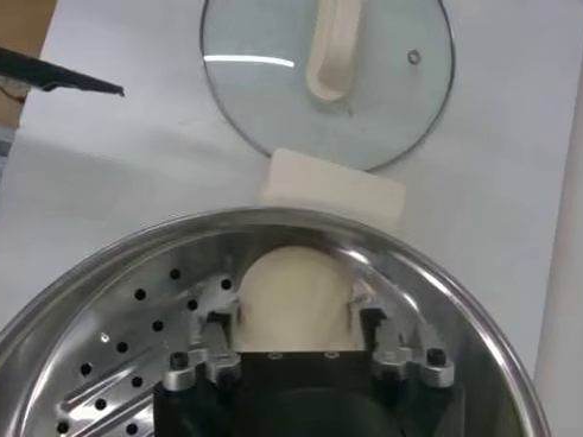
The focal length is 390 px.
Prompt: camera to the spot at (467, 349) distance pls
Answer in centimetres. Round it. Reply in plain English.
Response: The camera's distance to the spot at (467, 349) comes out to 24 cm.

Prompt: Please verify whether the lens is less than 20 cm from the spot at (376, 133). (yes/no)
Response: No.

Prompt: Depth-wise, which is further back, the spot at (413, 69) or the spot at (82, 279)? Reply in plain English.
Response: In terms of distance to the camera, between the spot at (413, 69) and the spot at (82, 279) the larger belongs to the spot at (413, 69).

